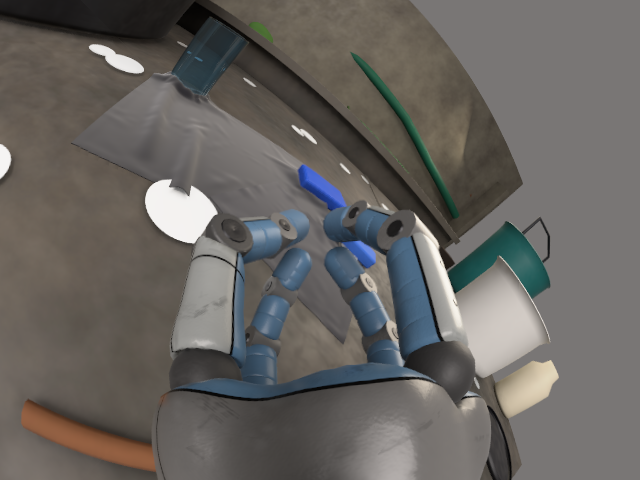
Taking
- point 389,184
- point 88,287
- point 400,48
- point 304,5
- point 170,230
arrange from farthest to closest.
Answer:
point 400,48
point 304,5
point 389,184
point 170,230
point 88,287

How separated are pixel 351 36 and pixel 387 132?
1.122 metres

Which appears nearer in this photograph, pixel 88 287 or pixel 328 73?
pixel 88 287

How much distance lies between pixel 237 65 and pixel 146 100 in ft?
3.546

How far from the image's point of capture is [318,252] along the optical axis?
46.0 centimetres

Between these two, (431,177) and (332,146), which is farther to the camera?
(431,177)

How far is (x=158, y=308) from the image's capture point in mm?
185

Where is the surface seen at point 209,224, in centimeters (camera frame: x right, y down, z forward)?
(-3.1, -0.4, 6.8)

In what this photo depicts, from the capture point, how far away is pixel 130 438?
100 mm

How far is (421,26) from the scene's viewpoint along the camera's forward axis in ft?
6.045

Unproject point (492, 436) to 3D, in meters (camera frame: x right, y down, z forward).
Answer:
(0.545, 0.620, 0.505)

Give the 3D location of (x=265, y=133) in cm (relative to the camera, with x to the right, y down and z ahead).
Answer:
(-15.8, -30.9, 68.8)

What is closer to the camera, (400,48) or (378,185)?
(378,185)

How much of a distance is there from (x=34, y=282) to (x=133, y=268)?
9.6 centimetres

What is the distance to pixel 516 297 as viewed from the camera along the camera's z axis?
65.7 cm

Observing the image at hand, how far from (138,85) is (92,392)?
1.698 ft

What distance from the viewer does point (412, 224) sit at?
0.227 ft

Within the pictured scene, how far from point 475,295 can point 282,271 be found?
905 millimetres

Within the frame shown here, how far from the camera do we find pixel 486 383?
80.0 centimetres

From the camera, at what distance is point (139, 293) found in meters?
0.178

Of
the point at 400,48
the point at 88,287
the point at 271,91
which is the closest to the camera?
the point at 88,287

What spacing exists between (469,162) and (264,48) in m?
2.781

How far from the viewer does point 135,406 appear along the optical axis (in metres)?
0.119
